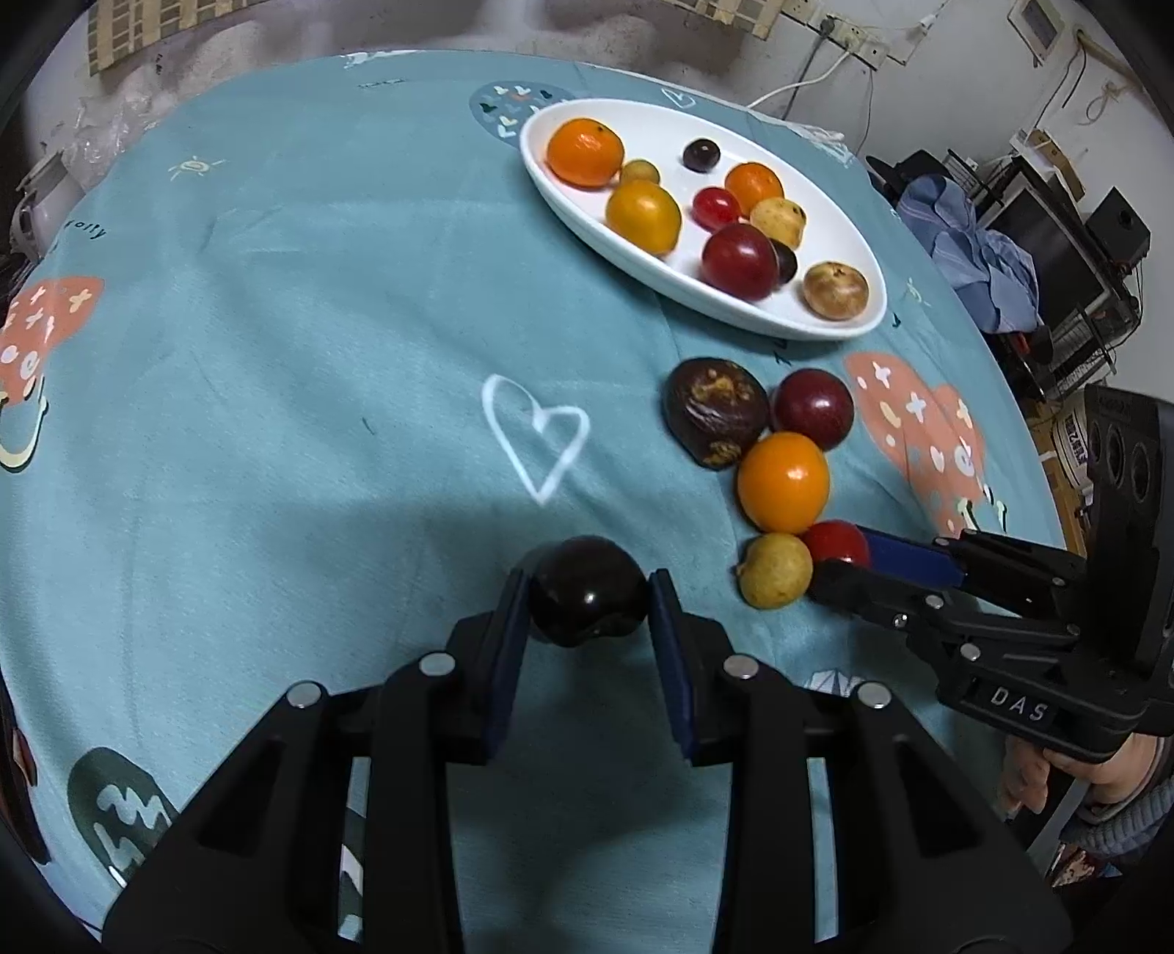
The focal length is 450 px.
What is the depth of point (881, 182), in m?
0.843
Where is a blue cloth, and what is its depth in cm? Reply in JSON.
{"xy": [295, 455], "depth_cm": 13.4}
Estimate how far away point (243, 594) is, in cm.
11.0
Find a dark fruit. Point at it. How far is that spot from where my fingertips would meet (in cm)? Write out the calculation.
Where the fingertips would meet: at (585, 583), depth ≈ 13.1 cm
Dark fruit: at (588, 591), depth ≈ 10.9 cm
Ahead = object depth - fingertip depth = 10.9 - 13.1 = -2.2 cm
Right of the fingertips ≈ 0.1 cm
Down from the fingertips ≈ -0.4 cm
Straight-line distance = sqrt(ahead^2 + right^2 + down^2) = sqrt((-2.2)^2 + 0.1^2 + (-0.4)^2) = 2.2 cm
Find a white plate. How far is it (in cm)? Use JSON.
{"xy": [654, 133], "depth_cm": 28.0}
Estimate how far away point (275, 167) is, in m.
0.188
